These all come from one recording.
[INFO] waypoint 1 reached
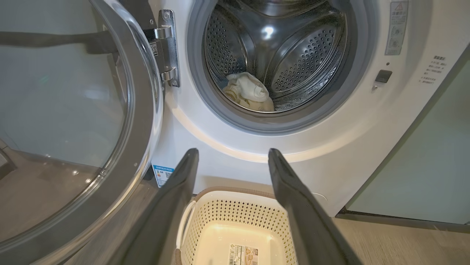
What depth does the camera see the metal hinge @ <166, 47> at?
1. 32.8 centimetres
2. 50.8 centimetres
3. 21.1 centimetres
1
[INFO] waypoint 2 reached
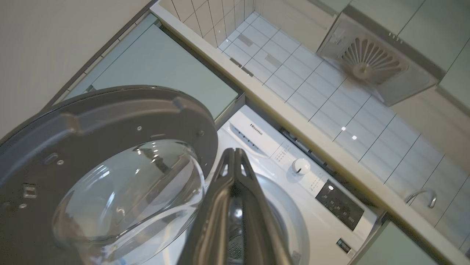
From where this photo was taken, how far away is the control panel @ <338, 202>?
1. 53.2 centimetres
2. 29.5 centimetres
1
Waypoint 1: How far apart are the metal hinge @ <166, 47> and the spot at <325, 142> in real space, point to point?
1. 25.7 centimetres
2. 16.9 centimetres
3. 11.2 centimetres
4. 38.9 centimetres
4
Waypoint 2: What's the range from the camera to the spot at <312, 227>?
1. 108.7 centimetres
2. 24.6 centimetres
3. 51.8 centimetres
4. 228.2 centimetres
3
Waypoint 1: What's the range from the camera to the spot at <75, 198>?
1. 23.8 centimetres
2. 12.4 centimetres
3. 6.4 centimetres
1
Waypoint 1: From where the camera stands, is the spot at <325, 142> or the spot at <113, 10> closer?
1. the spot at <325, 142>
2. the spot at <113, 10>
2
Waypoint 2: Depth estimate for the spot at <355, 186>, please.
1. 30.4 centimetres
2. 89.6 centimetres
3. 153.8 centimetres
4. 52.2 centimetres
4
